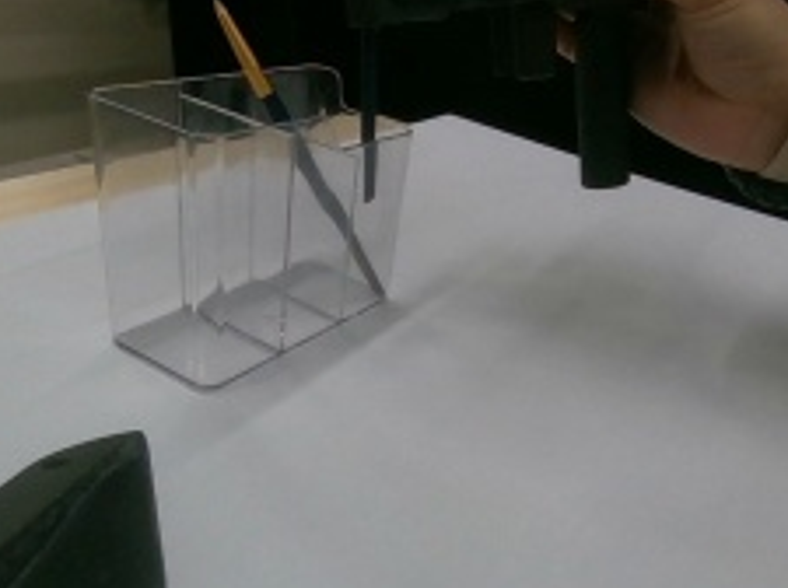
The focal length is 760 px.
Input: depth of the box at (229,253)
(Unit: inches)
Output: 10.9in
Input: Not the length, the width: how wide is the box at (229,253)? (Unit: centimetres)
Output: 12.9cm
